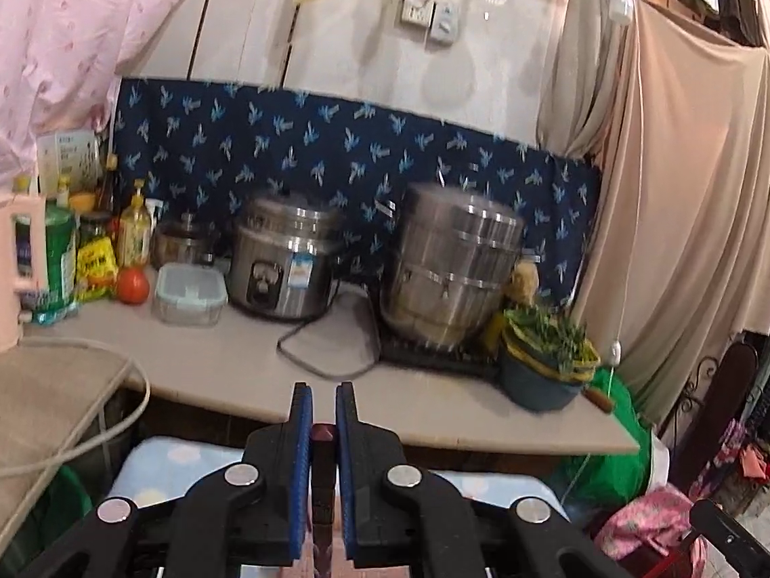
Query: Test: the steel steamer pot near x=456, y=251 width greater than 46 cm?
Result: No.
